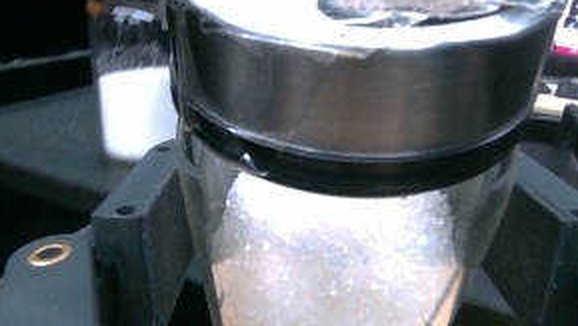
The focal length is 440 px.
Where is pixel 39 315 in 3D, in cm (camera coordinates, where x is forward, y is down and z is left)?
(5.7, 2.0, 3.2)

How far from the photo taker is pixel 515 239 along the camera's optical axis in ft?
0.271

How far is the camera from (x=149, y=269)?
0.246ft

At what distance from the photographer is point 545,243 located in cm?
7.5

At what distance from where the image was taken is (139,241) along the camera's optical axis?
0.238ft

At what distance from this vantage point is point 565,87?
160.2 cm

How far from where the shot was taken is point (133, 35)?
23.6cm

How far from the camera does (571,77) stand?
5.704ft

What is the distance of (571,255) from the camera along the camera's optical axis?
7.1 cm

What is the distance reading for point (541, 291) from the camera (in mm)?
76

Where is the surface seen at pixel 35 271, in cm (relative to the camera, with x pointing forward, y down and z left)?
(6.5, 1.6, 3.7)

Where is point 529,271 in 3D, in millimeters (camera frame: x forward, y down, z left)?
(79, 19, -43)
